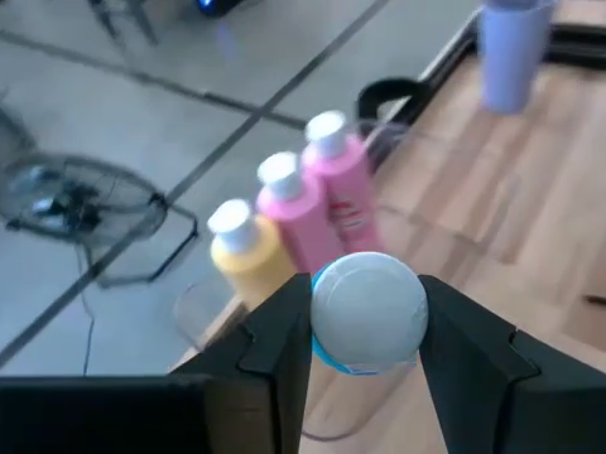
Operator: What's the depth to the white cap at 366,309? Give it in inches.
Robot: 3.5 inches
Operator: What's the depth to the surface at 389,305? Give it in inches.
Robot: 3.5 inches
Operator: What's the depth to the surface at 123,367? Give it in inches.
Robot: 55.6 inches
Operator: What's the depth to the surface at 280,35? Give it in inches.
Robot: 108.5 inches
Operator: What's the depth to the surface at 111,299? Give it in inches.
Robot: 63.8 inches
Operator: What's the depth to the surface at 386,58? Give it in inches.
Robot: 89.2 inches
